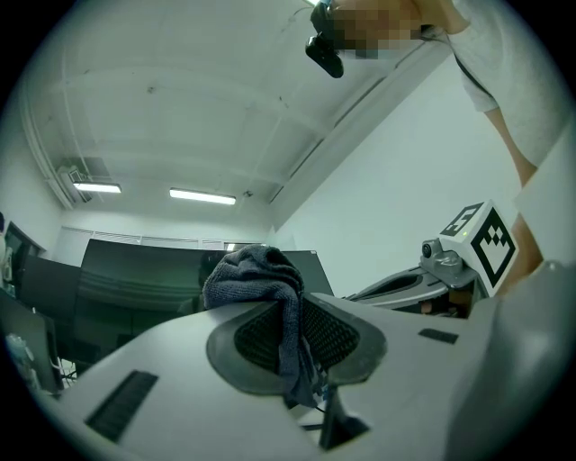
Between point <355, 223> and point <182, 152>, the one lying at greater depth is point <182, 152>.
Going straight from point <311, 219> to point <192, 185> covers 2.72 m.
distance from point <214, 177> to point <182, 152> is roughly 0.85 m
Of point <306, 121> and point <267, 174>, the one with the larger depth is point <267, 174>.
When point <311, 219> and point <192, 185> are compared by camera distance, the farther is point <192, 185>.
